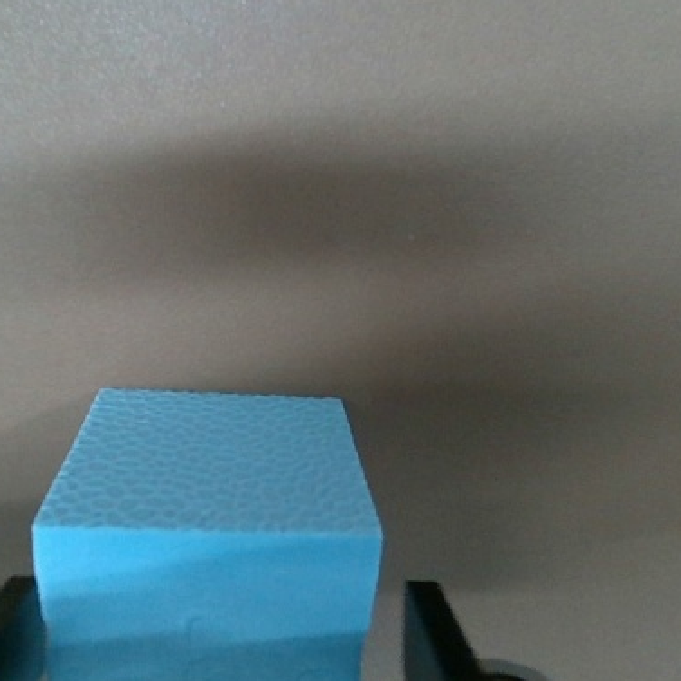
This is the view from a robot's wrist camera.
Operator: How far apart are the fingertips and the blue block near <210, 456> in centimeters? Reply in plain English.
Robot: The blue block near <210, 456> is located 4.8 centimeters from the end effector's fingertips.
